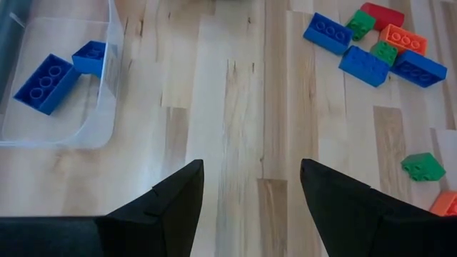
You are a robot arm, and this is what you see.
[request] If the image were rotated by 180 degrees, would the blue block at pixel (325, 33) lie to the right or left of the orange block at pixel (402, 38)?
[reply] right
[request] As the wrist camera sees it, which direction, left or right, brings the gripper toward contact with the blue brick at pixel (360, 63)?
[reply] right
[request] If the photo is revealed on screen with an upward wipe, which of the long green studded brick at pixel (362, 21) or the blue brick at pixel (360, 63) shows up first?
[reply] the blue brick
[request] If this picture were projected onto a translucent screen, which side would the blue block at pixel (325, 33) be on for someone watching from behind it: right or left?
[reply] left
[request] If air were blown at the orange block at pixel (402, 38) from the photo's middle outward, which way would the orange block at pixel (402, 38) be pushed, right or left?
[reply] right
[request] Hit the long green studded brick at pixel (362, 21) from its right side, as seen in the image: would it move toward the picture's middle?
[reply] yes
